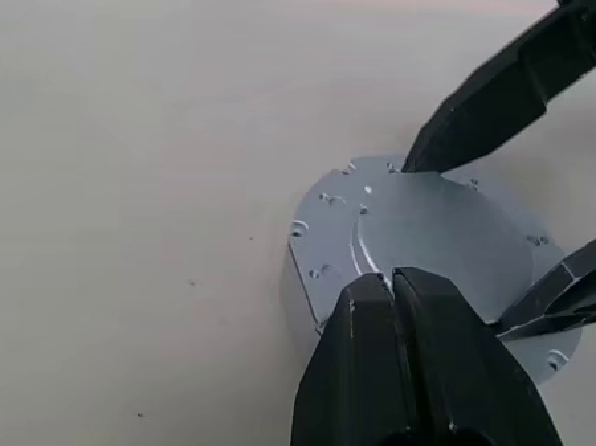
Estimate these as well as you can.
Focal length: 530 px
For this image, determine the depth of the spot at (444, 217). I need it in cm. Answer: approx. 15.5 centimetres
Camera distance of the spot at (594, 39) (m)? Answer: approx. 0.140 metres
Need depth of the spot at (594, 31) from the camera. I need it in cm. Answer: approx. 13.8 centimetres
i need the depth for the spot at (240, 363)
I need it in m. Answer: approx. 0.139 metres
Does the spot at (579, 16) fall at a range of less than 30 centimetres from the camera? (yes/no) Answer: yes
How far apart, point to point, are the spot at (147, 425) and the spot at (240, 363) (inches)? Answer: approx. 1.0 inches
